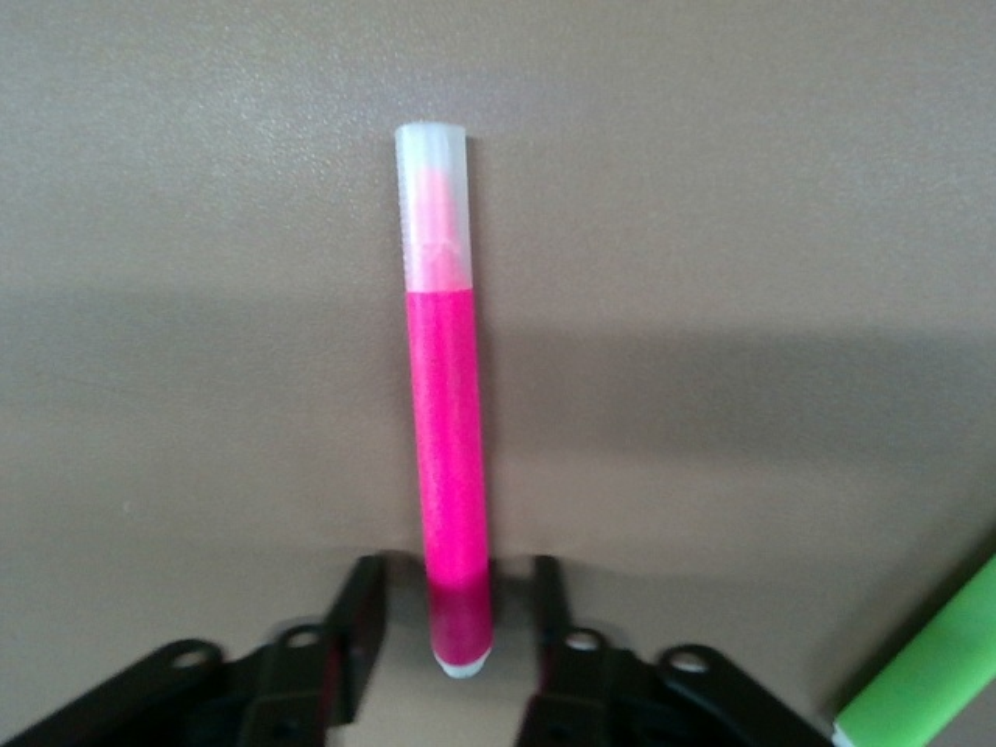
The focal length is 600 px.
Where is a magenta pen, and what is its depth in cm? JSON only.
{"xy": [444, 452], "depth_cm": 13.9}
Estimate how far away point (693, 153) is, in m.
0.13
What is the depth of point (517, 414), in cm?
14.8
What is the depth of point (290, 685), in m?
0.10
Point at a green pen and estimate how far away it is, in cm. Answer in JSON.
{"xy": [917, 685], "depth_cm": 14.3}
